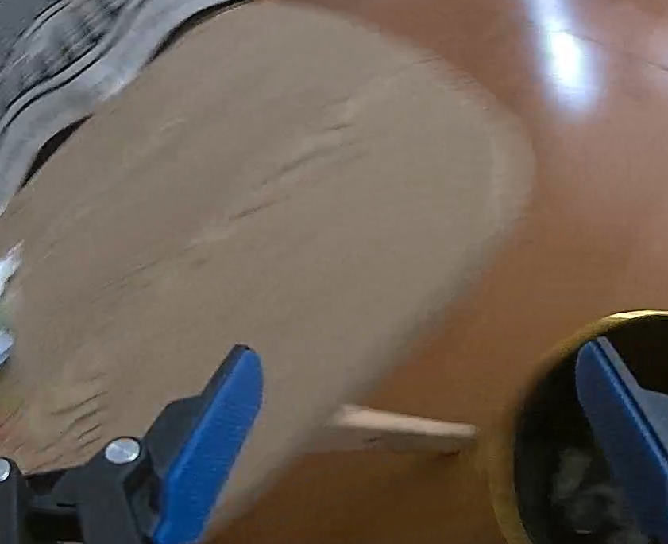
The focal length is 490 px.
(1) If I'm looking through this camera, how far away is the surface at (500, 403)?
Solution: 59.8 centimetres
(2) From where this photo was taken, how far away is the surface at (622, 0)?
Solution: 86.8 centimetres
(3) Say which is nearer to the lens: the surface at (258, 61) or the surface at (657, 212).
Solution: the surface at (258, 61)
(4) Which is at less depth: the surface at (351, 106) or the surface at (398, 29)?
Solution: the surface at (351, 106)
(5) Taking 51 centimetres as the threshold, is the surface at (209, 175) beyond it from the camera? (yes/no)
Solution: no
